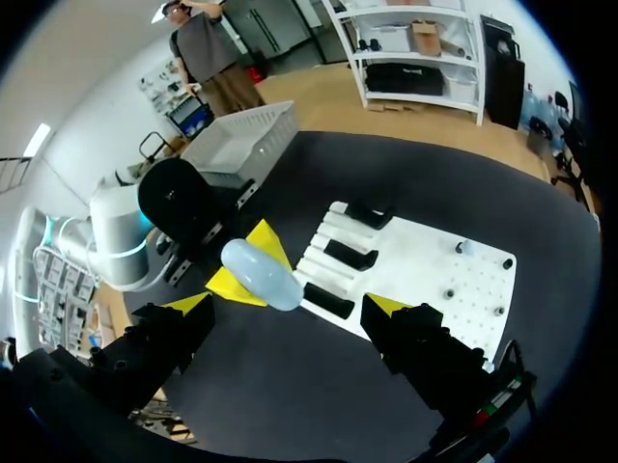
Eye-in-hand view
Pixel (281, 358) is 0 inches above the tabletop.
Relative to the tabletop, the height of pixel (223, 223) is 5 inches.
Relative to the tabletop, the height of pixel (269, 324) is 0 inches.
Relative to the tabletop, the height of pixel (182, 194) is 7 inches.
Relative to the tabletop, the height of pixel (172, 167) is 8 inches.
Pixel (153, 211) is 7 inches above the tabletop.
